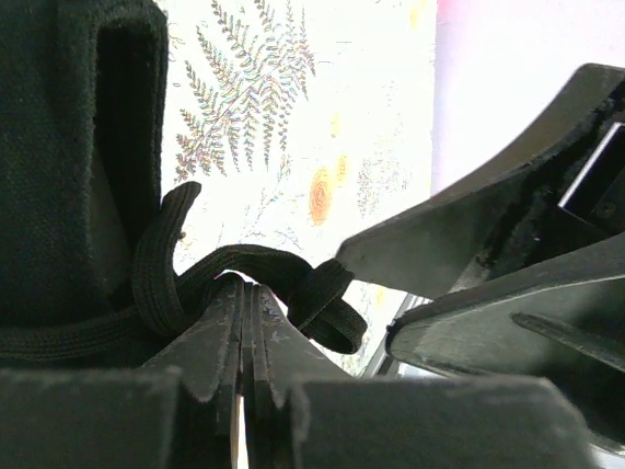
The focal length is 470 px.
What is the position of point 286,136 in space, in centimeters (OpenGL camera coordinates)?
(-1.7, 6.2, -29.7)

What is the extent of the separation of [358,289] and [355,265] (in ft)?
0.984

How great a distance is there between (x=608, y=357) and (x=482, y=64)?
574mm

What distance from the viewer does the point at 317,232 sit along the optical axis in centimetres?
36.2

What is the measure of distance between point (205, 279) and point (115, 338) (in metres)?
0.028

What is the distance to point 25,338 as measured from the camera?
0.309 ft

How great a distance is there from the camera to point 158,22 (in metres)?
0.090

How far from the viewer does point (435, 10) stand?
23.57 inches

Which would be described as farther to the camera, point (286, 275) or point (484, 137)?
point (484, 137)

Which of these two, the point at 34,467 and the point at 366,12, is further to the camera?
the point at 366,12

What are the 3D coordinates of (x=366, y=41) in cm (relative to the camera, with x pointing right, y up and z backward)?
(4.4, 16.3, -40.3)

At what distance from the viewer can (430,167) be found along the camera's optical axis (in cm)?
68.9

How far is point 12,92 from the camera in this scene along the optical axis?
0.083m

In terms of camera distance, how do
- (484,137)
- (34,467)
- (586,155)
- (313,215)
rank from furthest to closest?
(484,137)
(313,215)
(586,155)
(34,467)

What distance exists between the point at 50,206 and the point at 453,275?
0.479 ft

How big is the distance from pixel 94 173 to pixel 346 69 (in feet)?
0.989

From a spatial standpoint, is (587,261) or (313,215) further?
(313,215)

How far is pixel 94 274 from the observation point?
98 millimetres

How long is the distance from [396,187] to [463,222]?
37.6 cm

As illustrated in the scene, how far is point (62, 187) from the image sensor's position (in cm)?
8.9

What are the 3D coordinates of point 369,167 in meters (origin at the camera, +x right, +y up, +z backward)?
(0.051, 0.063, -0.449)

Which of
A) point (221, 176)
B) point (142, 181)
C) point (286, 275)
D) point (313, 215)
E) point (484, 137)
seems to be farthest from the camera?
point (484, 137)

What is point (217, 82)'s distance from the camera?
0.226m
